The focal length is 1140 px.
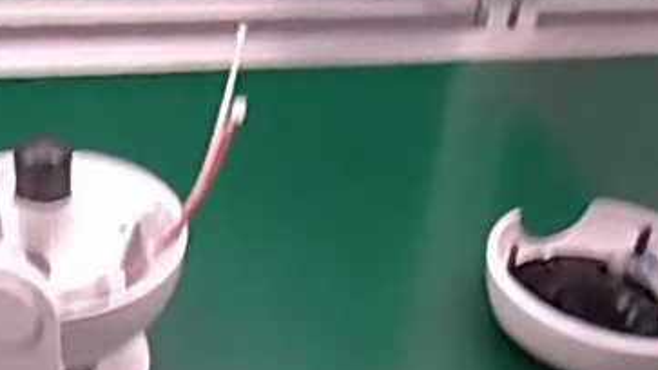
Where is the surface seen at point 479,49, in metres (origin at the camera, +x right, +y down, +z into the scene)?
(0.115, -0.103, 0.907)

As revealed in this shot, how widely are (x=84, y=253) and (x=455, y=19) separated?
512 millimetres

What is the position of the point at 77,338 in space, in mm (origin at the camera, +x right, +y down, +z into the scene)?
(-99, 60, 437)

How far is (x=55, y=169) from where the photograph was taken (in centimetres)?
45.4

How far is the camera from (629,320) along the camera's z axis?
57.5 centimetres

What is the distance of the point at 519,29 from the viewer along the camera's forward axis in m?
0.888

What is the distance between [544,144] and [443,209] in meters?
0.111

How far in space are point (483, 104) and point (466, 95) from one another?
0.060 ft

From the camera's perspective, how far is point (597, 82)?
90.1cm

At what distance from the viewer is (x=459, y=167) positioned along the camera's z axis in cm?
98.6

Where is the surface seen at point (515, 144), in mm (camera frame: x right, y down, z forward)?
(150, -32, 954)

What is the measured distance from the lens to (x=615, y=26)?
34.35 inches

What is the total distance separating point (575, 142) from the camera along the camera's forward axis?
0.923m

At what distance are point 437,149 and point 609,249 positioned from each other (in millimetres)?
404

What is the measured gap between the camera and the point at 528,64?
92.9cm

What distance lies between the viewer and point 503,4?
0.877 m
